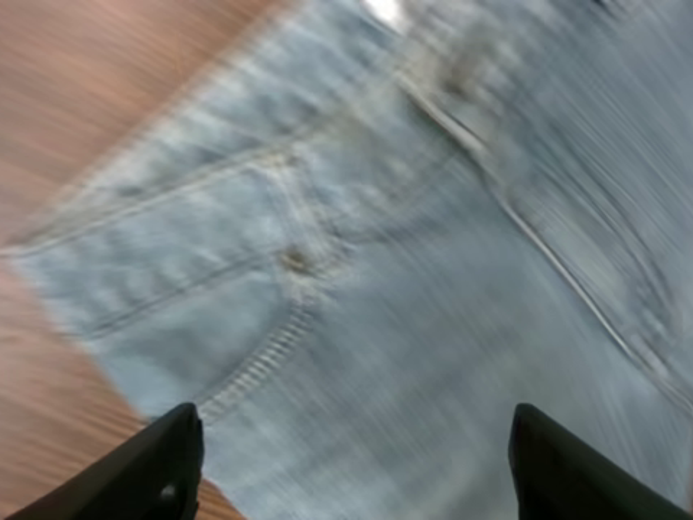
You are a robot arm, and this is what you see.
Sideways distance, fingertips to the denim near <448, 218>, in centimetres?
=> 4.0 centimetres right.
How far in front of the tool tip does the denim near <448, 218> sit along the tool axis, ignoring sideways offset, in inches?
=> ~5.0 inches.
